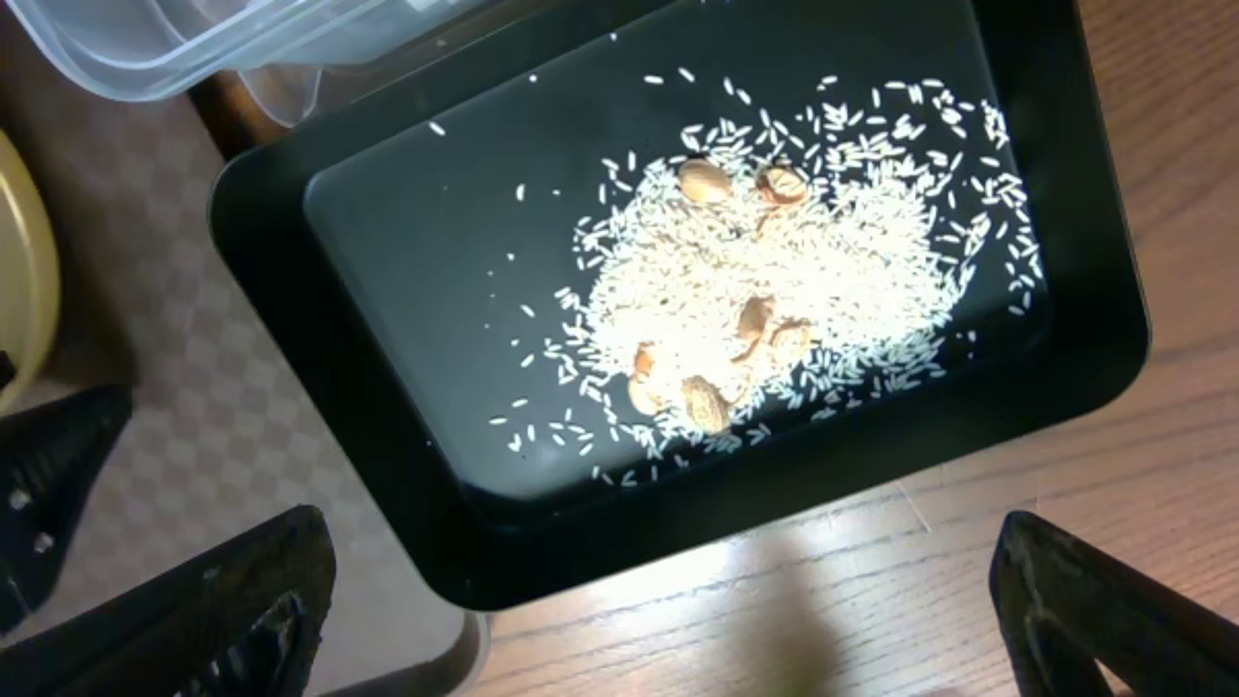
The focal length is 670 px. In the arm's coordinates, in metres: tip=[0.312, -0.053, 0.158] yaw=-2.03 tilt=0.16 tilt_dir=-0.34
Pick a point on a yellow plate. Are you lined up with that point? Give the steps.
Yellow plate: pixel (29, 264)
Going straight down, the gripper lands at: (663, 298)
Error right in the image ~ -0.239 m
Error up in the image ~ 0.012 m
Image right, in the arm's axes = (cos(yaw), sin(yaw)) = (cos(-2.03), sin(-2.03)) = (-0.443, -0.896)
Image up, in the arm's axes = (-sin(yaw), cos(yaw)) = (0.896, -0.443)
Move = error right * image right + error up * image up = -0.239 * (-0.443, -0.896) + 0.012 * (0.896, -0.443) = (0.117, 0.209) m
New position = tip + move = (0.312, -0.053) + (0.117, 0.209) = (0.429, 0.156) m
Distance to move = sqrt(0.117**2 + 0.209**2) = 0.240 m
Lined up (within 0.02 m)? 0.240 >= 0.02, so no
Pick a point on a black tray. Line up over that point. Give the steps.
Black tray: pixel (510, 530)
Going straight down, the gripper lands at: (663, 298)
Error right in the image ~ -0.066 m
Error up in the image ~ -0.106 m
Image right, in the arm's axes = (cos(yaw), sin(yaw)) = (cos(-2.03), sin(-2.03)) = (-0.443, -0.896)
Image up, in the arm's axes = (-sin(yaw), cos(yaw)) = (0.896, -0.443)
Move = error right * image right + error up * image up = -0.066 * (-0.443, -0.896) + (-0.106) * (0.896, -0.443) = (-0.066, 0.106) m
New position = tip + move = (0.312, -0.053) + (-0.066, 0.106) = (0.246, 0.053) m
Distance to move = sqrt((-0.066)**2 + 0.106**2) = 0.125 m
Lined up before the move (within 0.02 m)? 0.125 >= 0.02, so no
